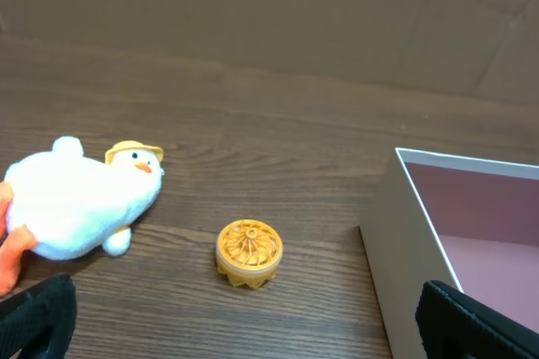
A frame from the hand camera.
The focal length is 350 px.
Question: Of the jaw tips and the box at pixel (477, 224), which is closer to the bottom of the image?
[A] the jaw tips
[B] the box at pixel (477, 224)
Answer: [A]

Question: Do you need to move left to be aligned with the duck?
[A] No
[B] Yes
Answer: [B]

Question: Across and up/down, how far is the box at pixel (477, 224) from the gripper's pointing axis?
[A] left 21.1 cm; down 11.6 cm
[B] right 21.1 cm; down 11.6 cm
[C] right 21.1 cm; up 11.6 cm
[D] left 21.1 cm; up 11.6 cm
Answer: [B]

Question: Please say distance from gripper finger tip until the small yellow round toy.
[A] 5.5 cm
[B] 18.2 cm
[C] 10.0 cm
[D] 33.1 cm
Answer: [B]

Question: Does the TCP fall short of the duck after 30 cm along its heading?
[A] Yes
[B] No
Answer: [B]

